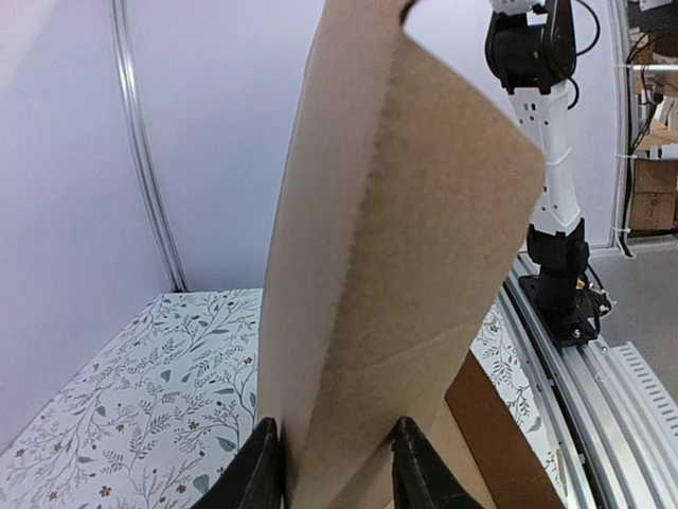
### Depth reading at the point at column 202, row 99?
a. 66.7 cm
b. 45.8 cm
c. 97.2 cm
a

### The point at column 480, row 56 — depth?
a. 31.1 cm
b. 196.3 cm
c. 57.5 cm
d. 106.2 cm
c

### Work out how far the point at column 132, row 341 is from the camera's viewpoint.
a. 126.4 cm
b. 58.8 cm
b

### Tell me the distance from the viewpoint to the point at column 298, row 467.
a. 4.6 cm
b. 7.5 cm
b

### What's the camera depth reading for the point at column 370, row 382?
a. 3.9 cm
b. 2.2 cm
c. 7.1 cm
c

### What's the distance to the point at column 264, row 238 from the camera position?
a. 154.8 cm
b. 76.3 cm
b

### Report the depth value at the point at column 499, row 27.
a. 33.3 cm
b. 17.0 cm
a

